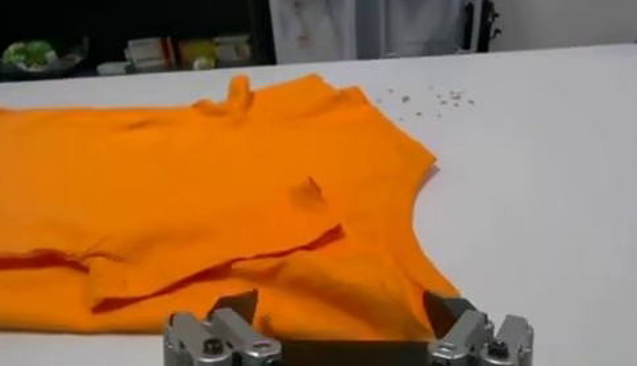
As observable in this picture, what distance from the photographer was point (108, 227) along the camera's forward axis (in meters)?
0.320

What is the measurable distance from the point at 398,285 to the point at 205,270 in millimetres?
120

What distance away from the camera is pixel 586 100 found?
0.443m

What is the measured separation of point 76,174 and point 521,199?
37.8 cm

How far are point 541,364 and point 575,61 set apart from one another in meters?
0.472

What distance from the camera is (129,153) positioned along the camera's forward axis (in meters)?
0.422

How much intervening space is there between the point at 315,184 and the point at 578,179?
0.201 metres

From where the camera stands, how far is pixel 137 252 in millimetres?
293

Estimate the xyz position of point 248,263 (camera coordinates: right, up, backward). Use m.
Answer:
(-0.044, -0.050, -0.265)

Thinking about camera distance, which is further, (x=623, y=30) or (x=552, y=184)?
(x=623, y=30)

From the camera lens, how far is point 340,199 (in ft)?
1.069

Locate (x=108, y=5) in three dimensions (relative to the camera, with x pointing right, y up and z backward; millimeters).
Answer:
(-904, 759, -1871)

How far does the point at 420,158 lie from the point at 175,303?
0.221 m

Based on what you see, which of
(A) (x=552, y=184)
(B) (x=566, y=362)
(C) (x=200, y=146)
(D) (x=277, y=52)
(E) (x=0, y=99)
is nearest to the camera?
(B) (x=566, y=362)

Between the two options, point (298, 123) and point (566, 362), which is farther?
point (298, 123)

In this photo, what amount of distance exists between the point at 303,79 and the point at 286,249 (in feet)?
0.998

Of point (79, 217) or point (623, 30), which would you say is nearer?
point (79, 217)

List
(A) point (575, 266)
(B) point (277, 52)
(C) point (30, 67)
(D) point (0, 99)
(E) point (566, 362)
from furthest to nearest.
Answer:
(C) point (30, 67) > (B) point (277, 52) > (D) point (0, 99) > (A) point (575, 266) > (E) point (566, 362)

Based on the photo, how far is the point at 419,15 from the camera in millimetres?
1851

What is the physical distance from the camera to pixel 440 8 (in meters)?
1.831

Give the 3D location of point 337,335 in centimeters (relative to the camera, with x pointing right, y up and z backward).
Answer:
(1.0, -7.9, -22.2)

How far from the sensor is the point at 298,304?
0.789ft

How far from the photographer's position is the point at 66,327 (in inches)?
9.46
